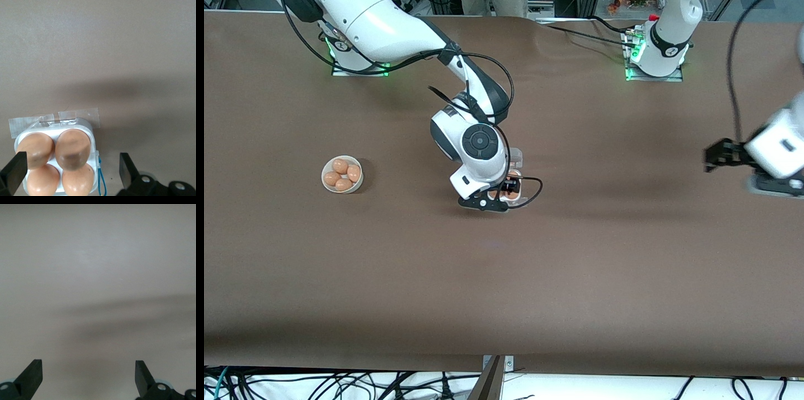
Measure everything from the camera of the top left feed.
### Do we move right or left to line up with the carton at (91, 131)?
Right for the carton at (91, 131).

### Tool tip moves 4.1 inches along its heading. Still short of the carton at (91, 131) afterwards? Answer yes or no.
no

